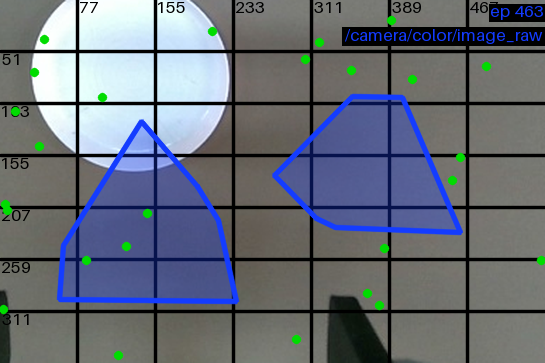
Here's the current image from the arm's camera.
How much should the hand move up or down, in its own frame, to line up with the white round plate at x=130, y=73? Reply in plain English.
Looking through the wrist camera, the vertical separation between the gripper's forward line and the white round plate at x=130, y=73 is 5.3 centimetres up.
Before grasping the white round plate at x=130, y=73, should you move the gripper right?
no
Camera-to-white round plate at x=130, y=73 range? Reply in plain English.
The distance from the camera to the white round plate at x=130, y=73 is 52.6 centimetres.
